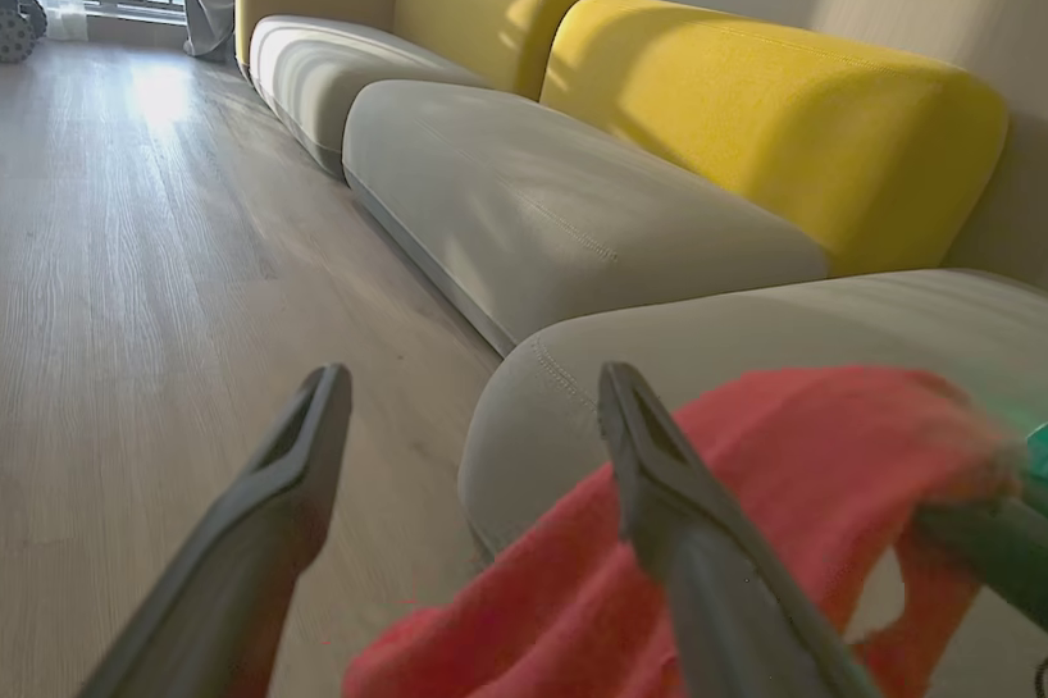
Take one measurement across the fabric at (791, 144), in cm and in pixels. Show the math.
Physical size ≈ 107.6 cm
Edge pixels: (546, 86), (982, 190)
Size in the image = √((982 − 546)² + (190 − 86)²) = 448 px
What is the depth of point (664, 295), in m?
0.91
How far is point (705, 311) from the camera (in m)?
0.69
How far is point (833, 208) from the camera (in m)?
1.12
